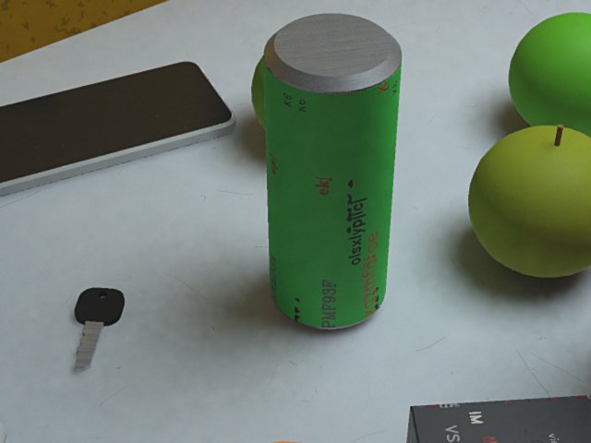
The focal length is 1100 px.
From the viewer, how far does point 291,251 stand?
46.1cm

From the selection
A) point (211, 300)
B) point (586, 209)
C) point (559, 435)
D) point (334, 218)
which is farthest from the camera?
point (211, 300)

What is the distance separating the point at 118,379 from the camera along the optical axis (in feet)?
1.535

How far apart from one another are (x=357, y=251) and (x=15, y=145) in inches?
8.61

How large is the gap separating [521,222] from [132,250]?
0.185 meters

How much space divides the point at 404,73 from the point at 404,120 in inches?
1.85

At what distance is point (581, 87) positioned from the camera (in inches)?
21.59

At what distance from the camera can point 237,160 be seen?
582mm

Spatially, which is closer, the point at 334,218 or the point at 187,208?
the point at 334,218

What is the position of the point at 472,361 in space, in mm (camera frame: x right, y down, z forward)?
(76, 60, 475)

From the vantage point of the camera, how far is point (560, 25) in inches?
22.03

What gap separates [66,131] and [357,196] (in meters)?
0.215

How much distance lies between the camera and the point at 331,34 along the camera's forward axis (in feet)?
1.388

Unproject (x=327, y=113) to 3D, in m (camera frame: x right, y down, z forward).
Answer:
(0.012, -0.040, 0.408)

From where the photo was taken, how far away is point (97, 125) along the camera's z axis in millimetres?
592

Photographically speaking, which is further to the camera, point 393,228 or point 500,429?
point 393,228

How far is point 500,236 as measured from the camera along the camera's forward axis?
48.5 centimetres
